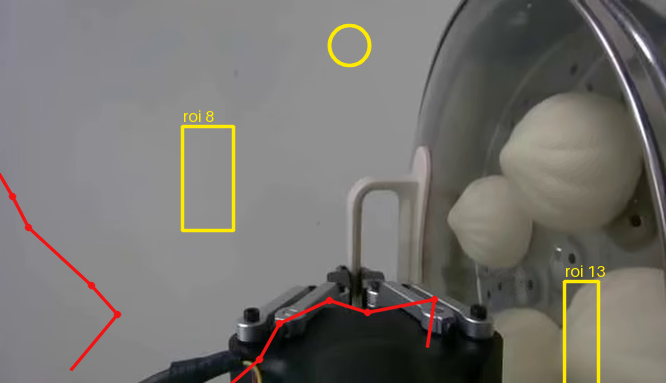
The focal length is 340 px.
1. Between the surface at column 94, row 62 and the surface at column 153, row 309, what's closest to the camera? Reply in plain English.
Closer: the surface at column 94, row 62
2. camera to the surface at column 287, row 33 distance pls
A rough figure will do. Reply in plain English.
Roughly 50 centimetres.
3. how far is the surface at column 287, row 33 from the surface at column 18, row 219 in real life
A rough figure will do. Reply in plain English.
52 centimetres
